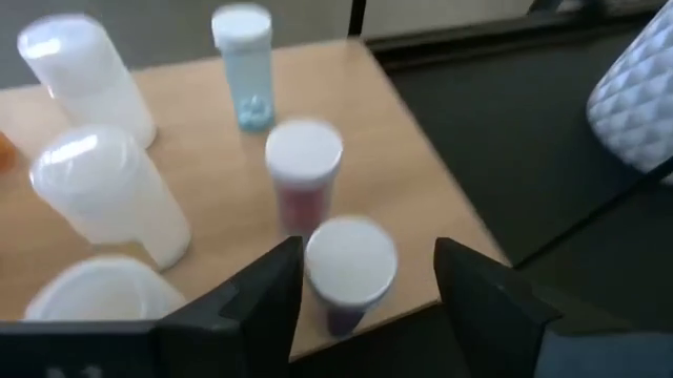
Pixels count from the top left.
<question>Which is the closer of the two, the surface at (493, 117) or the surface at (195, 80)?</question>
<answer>the surface at (195, 80)</answer>
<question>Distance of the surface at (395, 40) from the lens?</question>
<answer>0.311 m</answer>
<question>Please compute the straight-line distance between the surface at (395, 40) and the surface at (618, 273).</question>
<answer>0.250 m</answer>
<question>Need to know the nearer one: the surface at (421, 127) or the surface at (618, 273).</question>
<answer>the surface at (618, 273)</answer>
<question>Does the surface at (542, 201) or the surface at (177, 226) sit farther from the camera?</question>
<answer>the surface at (542, 201)</answer>
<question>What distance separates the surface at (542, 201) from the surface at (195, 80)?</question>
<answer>0.254 m</answer>
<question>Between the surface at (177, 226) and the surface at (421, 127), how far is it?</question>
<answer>0.202 m</answer>
